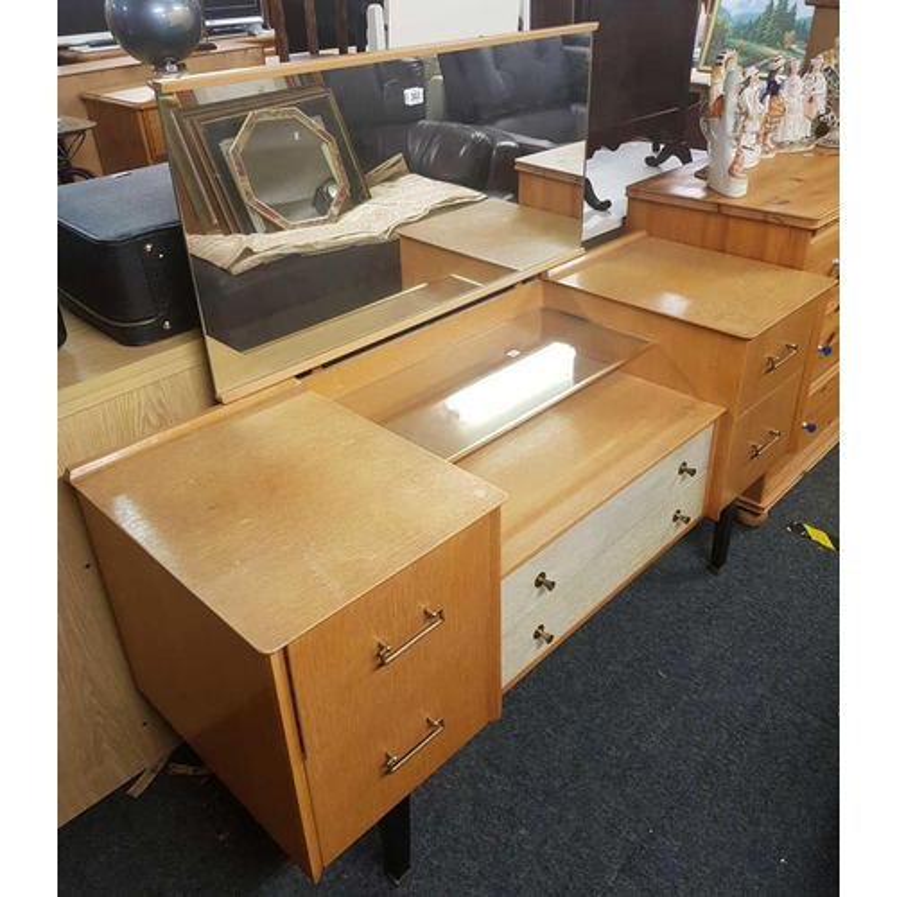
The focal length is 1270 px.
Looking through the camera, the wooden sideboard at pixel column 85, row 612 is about 2.0 m away.
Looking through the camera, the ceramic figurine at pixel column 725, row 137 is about 2.6 m away.
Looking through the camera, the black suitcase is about 1.9 m away.
